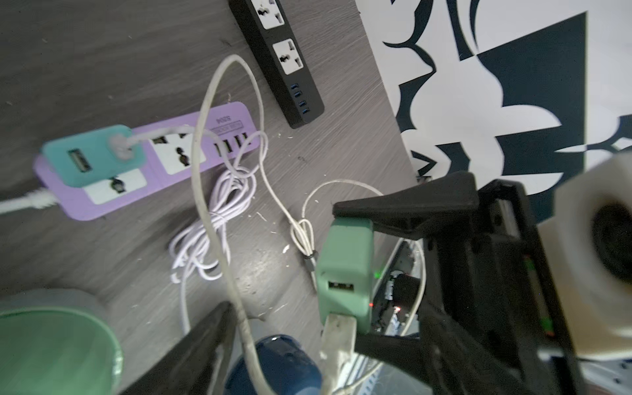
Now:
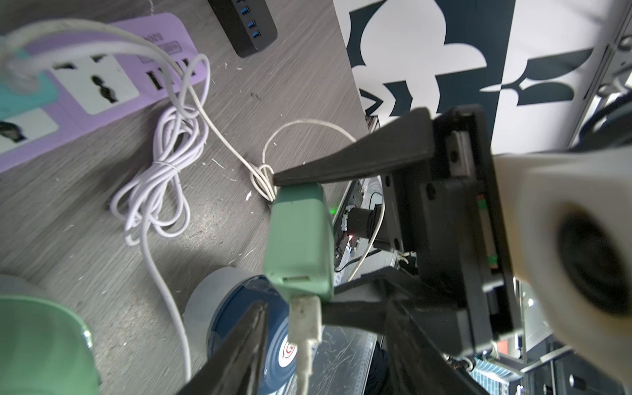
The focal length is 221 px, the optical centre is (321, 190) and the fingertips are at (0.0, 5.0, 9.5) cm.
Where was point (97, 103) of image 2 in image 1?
[175, 166]
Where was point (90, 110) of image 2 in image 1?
[169, 171]
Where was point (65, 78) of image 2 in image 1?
[158, 148]
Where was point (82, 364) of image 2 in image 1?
[100, 388]
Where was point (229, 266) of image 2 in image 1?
[258, 319]
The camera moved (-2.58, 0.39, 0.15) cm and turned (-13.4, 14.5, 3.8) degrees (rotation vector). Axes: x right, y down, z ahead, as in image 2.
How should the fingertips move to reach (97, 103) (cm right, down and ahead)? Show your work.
Match in image 1: (175, 166)
Lens distortion: small
With the camera's turn undone = (175, 166) rotated by (13.4, -14.5, -3.8) degrees = (59, 113)
Shift in x = 59 - 97 = -38 px
Pixels from centre = 59 - 321 = -262 px
Depth = (focal length · move right - pixels from centre · move ahead) / shift = (221 · (-2.58) - (-262) · 0.15) / (-38) = (-570.18 - (-39.3)) / (-38) = -530.88 / (-38) = 14.0 cm
Right of the camera ≈ -14.3 cm
Down from the camera ≈ -5.2 cm
Offset = (right, down, depth) - fingertips = (-14.3, -5.2, 14.0) - (0.0, 5.0, 9.5) = (-14.3, -10.2, 4.5) cm
Between the fingers? no
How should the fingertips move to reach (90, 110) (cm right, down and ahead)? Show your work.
Match in image 1: (169, 171)
Lens distortion: small
With the camera's turn undone = (169, 171) rotated by (13.4, -14.5, -3.8) degrees = (51, 120)
Shift in x = 51 - 90 = -39 px
Pixels from centre = 51 - 321 = -270 px
Depth = (focal length · move right - pixels from centre · move ahead) / shift = (221 · (-2.58) - (-270) · 0.15) / (-39) = (-570.18 - (-40.5)) / (-39) = -529.68 / (-39) = 13.6 cm
Right of the camera ≈ -14.3 cm
Down from the camera ≈ -4.6 cm
Offset = (right, down, depth) - fingertips = (-14.3, -4.6, 13.6) - (0.0, 5.0, 9.5) = (-14.3, -9.6, 4.1) cm
Between the fingers? no
